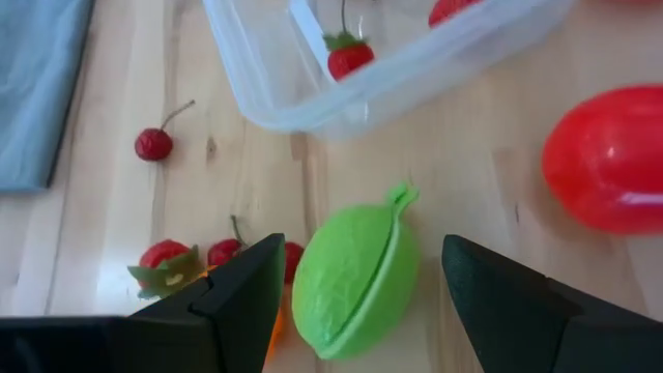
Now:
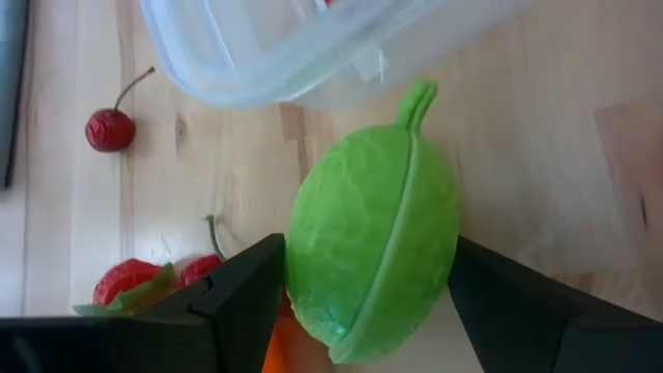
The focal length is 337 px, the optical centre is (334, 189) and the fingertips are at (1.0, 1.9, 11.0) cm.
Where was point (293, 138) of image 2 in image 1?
[298, 159]
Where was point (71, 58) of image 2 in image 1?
[120, 87]
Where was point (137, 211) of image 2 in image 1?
[167, 211]
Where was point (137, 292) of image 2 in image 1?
[176, 262]
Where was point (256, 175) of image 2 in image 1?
[269, 185]
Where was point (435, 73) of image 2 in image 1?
[400, 120]
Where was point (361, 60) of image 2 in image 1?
[351, 110]
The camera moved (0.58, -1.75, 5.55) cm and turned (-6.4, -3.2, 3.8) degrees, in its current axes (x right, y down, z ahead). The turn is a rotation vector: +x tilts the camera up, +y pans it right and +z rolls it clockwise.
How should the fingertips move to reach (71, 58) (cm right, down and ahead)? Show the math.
In image 1: (120, 87)
Lens distortion: small
With the camera's turn undone = (120, 87) rotated by (6.4, 3.2, -3.8) degrees = (131, 63)
Disparity in x = 131 - 71 = 60 px
Pixels from centre = 131 - 334 = -203 px
Depth = (focal length · move right - pixels from centre · move ahead) / disparity = (337 · 0.58 - (-203) · 5.55) / 60 = (195.46 - (-1126.65)) / 60 = 1322.11 / 60 = 22.0 cm
Right of the camera ≈ -17.4 cm
Down from the camera ≈ -8.7 cm
From the fingertips = (right, down, depth) - fingertips = (-17.4, -8.7, 22.0) - (1.0, 1.9, 11.0) = (-18.4, -10.6, 11.0) cm
Would closing now pinch that exact spot? no
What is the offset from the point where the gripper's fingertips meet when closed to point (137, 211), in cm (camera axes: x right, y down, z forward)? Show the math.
In image 1: (167, 211)
Lens distortion: small
With the camera's turn undone = (167, 211) rotated by (6.4, 3.2, -3.8) degrees = (191, 183)
Disparity in x = 191 - 137 = 54 px
Pixels from centre = 191 - 334 = -143 px
Depth = (focal length · move right - pixels from centre · move ahead) / disparity = (337 · 0.58 - (-143) · 5.55) / 54 = (195.46 - (-793.65)) / 54 = 989.11 / 54 = 18.3 cm
Right of the camera = (x - centre x) · depth / focal length = (137 - 334) · 18.3 / 337 = -10.7 cm
Down from the camera = (y - centre y) · depth / focal length = (211 - 189) · 18.3 / 337 = 1.2 cm
From the fingertips = (right, down, depth) - fingertips = (-10.7, 1.2, 18.3) - (1.0, 1.9, 11.0) = (-11.7, -0.7, 7.3) cm
Would closing now pinch that exact spot? no
